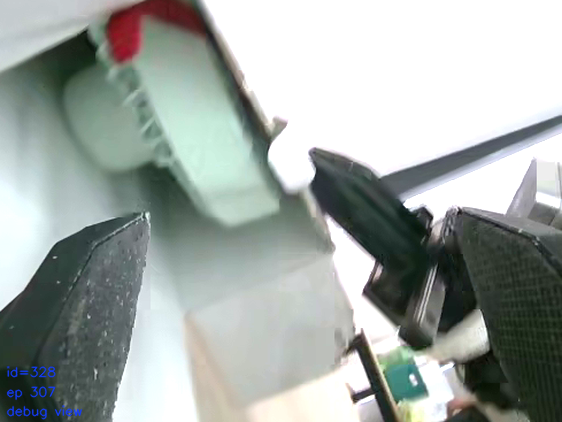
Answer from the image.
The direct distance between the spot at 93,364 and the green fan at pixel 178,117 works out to 87 millimeters.
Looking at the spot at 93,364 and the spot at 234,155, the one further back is the spot at 234,155.
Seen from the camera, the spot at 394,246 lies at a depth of 204 millimeters.
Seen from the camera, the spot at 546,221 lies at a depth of 166 millimeters.
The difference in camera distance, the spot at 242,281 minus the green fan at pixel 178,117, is 87 millimeters.
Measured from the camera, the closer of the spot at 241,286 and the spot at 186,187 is the spot at 186,187.
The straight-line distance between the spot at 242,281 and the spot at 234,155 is 91 millimeters.
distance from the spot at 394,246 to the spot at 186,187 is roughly 99 millimeters
